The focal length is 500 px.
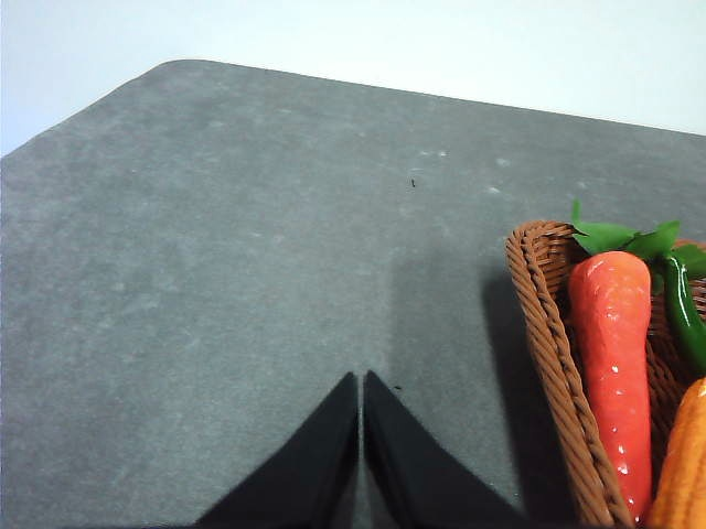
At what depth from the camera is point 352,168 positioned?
1.614 feet

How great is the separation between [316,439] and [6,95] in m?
0.912

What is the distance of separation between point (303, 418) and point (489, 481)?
94mm

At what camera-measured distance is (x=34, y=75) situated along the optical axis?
0.750 meters

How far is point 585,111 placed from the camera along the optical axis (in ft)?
2.346

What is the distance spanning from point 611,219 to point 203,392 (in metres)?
0.391

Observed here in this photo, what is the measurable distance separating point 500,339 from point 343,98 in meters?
0.448

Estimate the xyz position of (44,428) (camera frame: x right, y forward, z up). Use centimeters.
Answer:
(-14.7, 23.0, -7.5)

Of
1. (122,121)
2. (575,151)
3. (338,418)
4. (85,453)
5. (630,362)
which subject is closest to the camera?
(338,418)

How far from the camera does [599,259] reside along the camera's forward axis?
274 mm

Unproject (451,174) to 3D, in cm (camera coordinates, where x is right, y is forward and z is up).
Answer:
(8.6, 50.8, 9.1)

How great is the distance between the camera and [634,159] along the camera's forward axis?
0.601 meters

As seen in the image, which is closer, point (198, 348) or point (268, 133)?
point (198, 348)

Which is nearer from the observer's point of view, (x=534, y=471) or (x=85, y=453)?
(x=85, y=453)

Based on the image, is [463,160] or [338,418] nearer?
[338,418]

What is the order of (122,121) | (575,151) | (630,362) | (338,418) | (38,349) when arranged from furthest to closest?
(575,151), (122,121), (38,349), (630,362), (338,418)

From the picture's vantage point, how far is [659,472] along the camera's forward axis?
0.224m

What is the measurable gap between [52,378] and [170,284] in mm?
87

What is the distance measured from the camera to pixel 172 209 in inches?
15.42

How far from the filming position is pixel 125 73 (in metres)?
0.739

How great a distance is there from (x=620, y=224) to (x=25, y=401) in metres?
0.466

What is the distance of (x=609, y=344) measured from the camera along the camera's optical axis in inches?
9.70

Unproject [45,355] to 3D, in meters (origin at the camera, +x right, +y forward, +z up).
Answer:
(-0.168, 0.263, -0.048)
